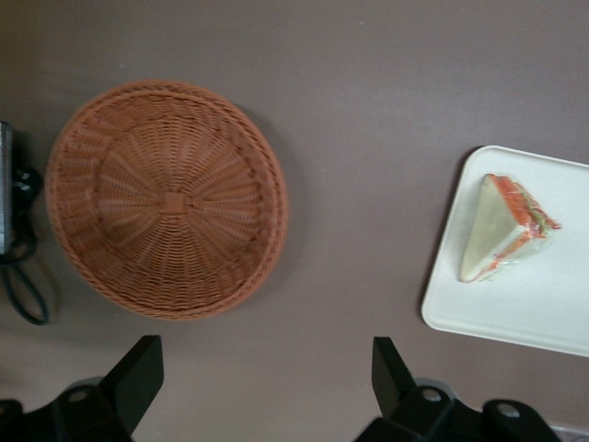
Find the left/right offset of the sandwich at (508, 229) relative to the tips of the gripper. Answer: right by 10.0 inches
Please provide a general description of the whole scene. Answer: A round woven basket and a white tray holding a wedge-shaped sandwich rest on a plain greyish-brown surface, seen from above. Two black gripper fingers extend into view from the bottom edge. Part of a dark object with a black cable is visible at the left edge.
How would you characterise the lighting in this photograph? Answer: Dim and fairly soft
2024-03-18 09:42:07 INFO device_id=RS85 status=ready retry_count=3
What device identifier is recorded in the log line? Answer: RS85
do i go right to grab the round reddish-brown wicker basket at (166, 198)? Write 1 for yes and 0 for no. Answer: 0
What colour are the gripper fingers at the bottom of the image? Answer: The gripper fingers are black.
